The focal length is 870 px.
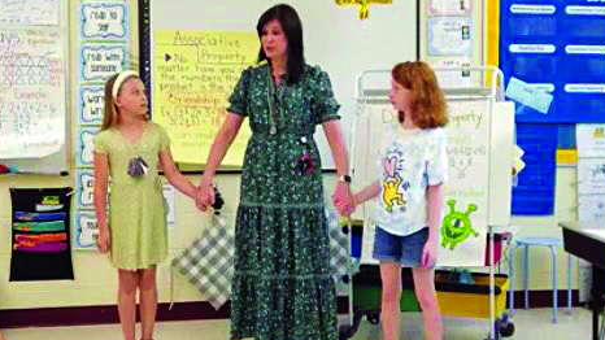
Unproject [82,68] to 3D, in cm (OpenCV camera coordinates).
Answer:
(-117, -54, 458)

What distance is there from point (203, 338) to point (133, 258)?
911 mm

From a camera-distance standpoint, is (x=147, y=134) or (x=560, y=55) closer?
(x=147, y=134)

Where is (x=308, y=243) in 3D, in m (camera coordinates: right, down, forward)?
(0.02, 0.30, 3.63)

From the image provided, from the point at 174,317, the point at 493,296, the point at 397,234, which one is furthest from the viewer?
the point at 174,317

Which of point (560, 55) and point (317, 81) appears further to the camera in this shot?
point (560, 55)

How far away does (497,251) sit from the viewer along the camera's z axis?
4.23m

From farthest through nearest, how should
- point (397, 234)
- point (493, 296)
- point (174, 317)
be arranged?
point (174, 317)
point (493, 296)
point (397, 234)

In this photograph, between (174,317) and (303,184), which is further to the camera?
(174,317)

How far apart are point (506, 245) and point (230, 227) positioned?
1.48 m

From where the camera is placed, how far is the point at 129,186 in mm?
3661

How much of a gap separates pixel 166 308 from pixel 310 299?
54.5 inches

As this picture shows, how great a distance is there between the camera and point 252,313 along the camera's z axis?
3721mm

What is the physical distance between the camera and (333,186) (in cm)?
480

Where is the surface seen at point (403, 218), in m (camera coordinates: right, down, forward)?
(0.39, 0.19, 3.42)

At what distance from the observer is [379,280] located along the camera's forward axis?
13.9 feet

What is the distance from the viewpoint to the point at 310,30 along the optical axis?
4.74 meters

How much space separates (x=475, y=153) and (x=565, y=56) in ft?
4.33

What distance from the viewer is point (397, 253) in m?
3.51

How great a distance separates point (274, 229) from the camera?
3.64 m

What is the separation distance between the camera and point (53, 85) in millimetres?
4547

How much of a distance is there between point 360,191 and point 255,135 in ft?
1.94

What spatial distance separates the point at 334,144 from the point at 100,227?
3.42 feet
